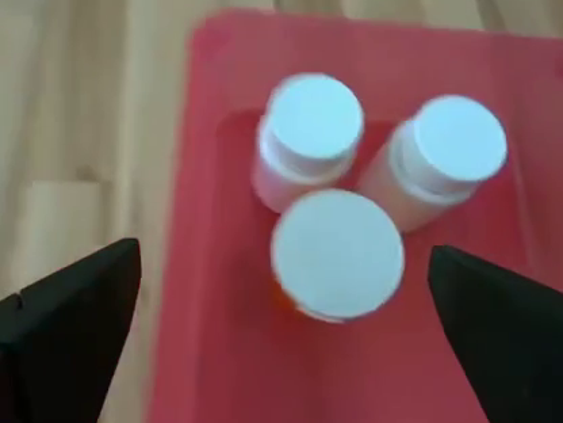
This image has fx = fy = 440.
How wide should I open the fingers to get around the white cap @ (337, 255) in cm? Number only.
5
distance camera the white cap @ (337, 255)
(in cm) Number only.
15
